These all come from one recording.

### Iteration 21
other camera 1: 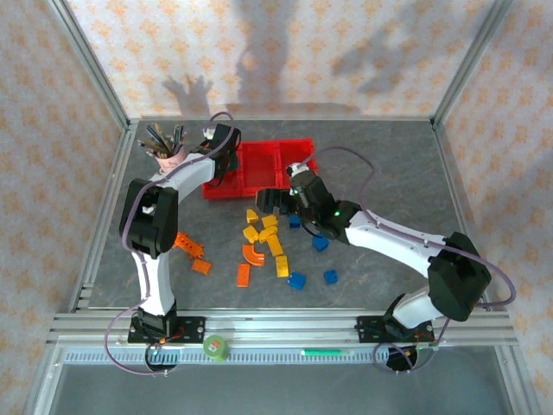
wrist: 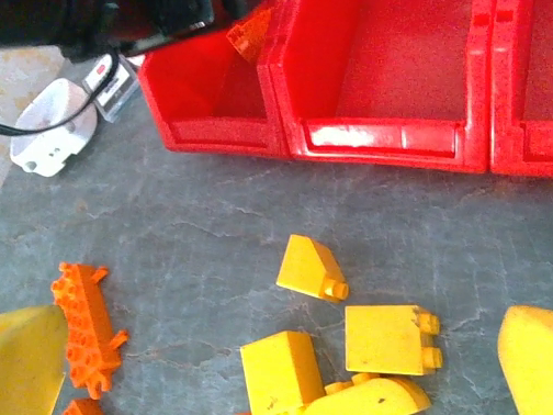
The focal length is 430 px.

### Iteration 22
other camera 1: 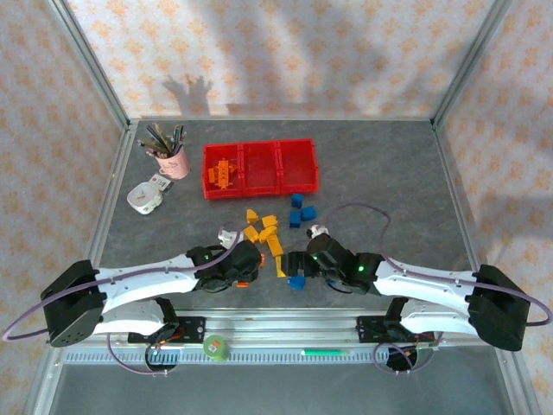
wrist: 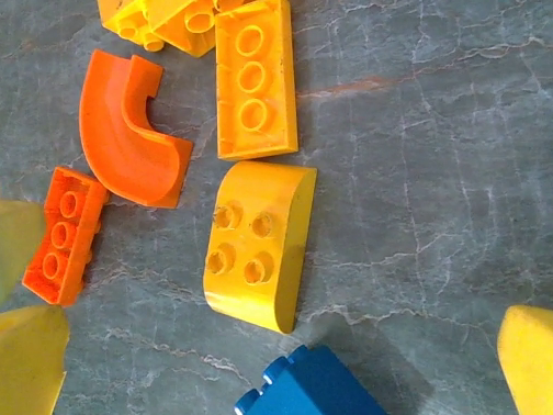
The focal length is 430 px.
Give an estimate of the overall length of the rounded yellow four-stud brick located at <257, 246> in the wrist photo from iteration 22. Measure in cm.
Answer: About 5.9 centimetres.
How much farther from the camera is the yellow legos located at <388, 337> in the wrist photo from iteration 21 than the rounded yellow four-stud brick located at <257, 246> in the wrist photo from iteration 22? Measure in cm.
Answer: 6.1 centimetres.
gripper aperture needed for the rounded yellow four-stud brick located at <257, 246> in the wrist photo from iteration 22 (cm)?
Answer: About 3.6 centimetres.
